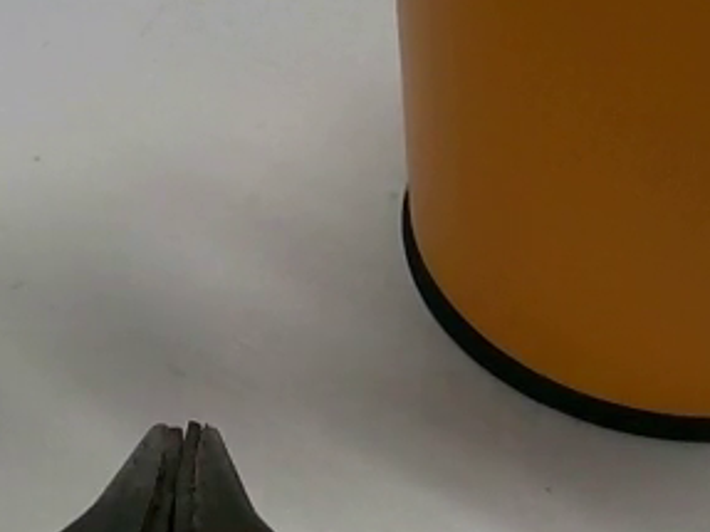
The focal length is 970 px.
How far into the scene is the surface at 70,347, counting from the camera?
Approximately 434 mm

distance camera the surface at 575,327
Approximately 353 mm

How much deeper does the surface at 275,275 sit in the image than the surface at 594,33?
Approximately 188 mm

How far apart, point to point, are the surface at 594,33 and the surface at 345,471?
Approximately 195 mm

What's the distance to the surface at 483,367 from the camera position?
Approximately 405 mm

